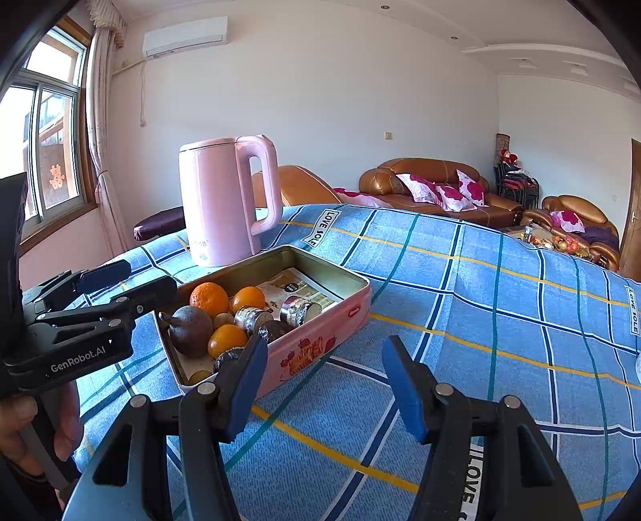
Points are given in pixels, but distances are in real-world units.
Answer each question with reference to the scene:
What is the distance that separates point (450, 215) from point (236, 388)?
7.448ft

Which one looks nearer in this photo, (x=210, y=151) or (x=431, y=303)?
(x=431, y=303)

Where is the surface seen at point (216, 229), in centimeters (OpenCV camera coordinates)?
(-17.5, -7.6, 36.9)

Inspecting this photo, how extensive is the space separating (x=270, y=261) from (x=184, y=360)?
0.566 feet

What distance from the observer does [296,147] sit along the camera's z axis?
2.090m

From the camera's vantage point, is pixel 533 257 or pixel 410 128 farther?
pixel 410 128

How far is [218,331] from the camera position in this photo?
0.204m

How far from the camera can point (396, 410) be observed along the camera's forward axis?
0.162 metres

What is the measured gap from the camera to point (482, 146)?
9.327 ft

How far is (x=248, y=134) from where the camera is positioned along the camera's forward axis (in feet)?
6.143

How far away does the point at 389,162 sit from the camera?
2.385 m

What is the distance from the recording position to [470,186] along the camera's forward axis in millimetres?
2404

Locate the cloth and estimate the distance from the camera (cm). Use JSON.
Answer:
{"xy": [501, 321], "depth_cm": 23.6}

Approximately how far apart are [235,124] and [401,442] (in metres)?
2.353

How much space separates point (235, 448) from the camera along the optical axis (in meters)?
0.136

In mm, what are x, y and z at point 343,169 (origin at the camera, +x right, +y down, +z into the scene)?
(201, -1092, 2351)

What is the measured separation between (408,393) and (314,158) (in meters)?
2.432

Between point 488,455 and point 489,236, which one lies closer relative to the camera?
point 488,455
